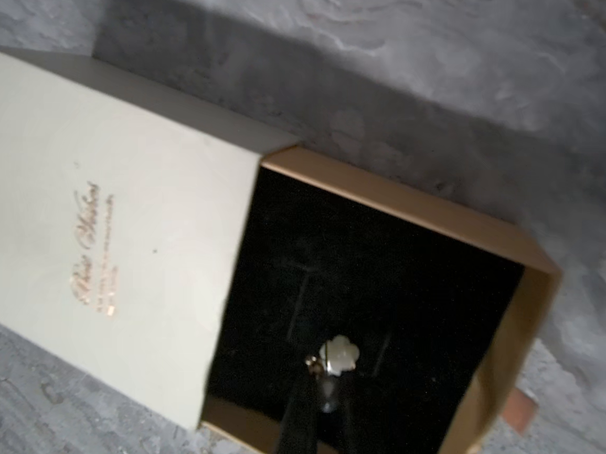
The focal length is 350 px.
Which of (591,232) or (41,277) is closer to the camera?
(591,232)

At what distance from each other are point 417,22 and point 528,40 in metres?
0.03

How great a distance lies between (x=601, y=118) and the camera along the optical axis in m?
0.09

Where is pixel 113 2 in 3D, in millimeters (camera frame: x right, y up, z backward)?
(-67, 75, -126)

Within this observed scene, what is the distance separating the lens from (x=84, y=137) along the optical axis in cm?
10.4

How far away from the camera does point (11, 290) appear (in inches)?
5.24

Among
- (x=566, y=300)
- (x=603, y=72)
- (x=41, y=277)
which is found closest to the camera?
(x=603, y=72)

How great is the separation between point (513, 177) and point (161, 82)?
0.12 meters

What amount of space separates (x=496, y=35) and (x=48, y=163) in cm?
13.6

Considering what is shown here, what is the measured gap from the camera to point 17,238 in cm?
12.5

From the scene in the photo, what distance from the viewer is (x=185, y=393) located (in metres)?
0.12

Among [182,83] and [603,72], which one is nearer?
[603,72]

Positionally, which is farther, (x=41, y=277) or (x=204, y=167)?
(x=41, y=277)

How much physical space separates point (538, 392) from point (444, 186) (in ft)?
0.24

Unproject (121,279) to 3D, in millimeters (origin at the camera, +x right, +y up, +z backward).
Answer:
(-55, -14, -115)

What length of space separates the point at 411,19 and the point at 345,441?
0.10m

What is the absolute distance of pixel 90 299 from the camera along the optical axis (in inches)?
4.80

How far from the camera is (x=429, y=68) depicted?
3.90 inches

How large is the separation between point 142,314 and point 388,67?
104 mm

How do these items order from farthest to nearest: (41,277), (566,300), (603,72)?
(41,277), (566,300), (603,72)

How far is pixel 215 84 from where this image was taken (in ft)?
0.40

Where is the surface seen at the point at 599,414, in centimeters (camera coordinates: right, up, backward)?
(9.8, -5.7, -11.4)

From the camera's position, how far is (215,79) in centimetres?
12.2
